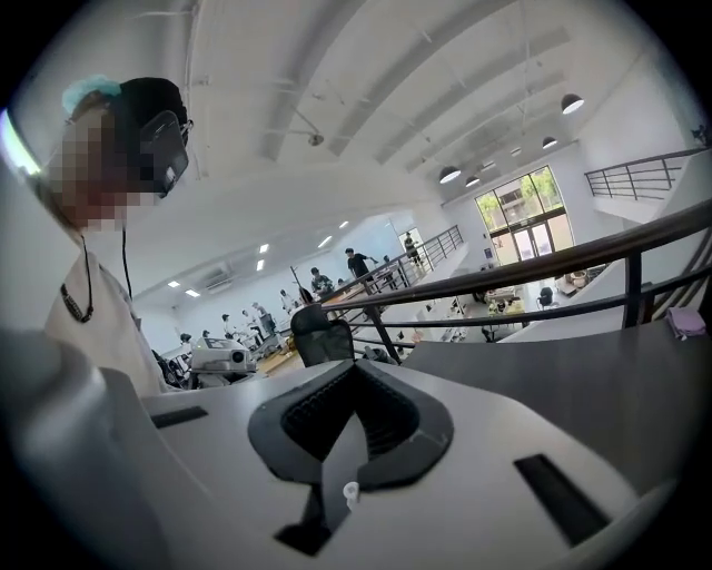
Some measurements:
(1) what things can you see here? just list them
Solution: people, a gripper, a railing, an office chair, lamps, windows
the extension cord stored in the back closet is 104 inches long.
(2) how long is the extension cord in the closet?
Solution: it's 104 inches long.
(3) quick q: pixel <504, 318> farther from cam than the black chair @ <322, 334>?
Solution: no
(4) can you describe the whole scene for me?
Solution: it's a fisheye view from an upper level of a big white indoor space, with a dark gripper over a grey surface up front. a person in a white top with a blurred face and something dark strapped on their head stands at the left, and more people and equipment are in the background. past a dark railing there's a lower floor and tall windows with greenery outside.
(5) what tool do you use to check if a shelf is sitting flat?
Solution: a spirit level
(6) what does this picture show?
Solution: a wide fisheye view of a gripper over a grey surface in a busy, bright room with a railing and several people.
